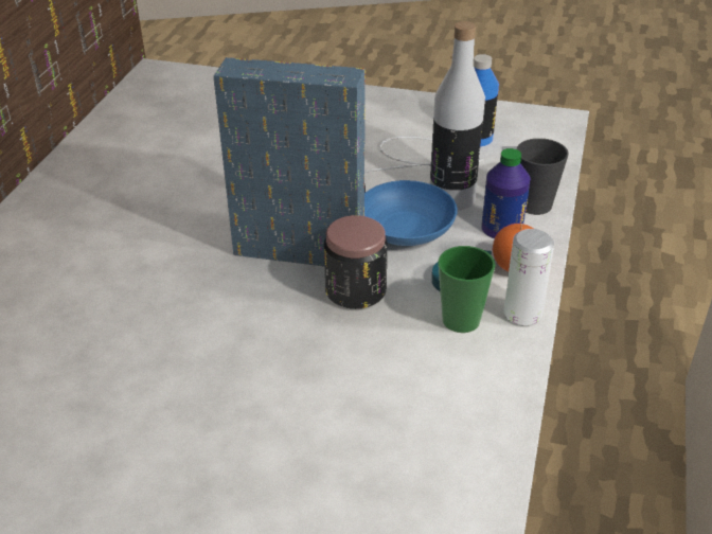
Q: Compared with the cup at (461, 292), is the bowl at (410, 211) closer to the camera? True or false?
A: false
Q: Which one is more in the foreground, the spot at pixel (653, 262) or the bottle at (458, 123)? Reply in plain English.
A: Weighing the spot at pixel (653, 262) against the bottle at (458, 123) for camera distance, the nearer is the bottle at (458, 123).
Q: Where along the depth axis is the box at (289, 154), counting from the camera? Reply in plain English.
A: The photo places the box at (289, 154) at a depth of 1.26 metres.
Q: Tell me the distance from the viewpoint to the spot at pixel (309, 242). Reply in plain English.
A: Measured from the camera, the spot at pixel (309, 242) is 1.35 metres away.
Q: How far is the spot at pixel (335, 220) from where the picture was taken? Reply in plain English.
A: Looking through the camera, the spot at pixel (335, 220) is about 1.28 metres away.
Q: What's the straight distance from the cup at (461, 292) over to the bottle at (458, 123)? Reply in plain English.
A: Measured in 3D, the distance from the cup at (461, 292) to the bottle at (458, 123) is 0.31 metres.
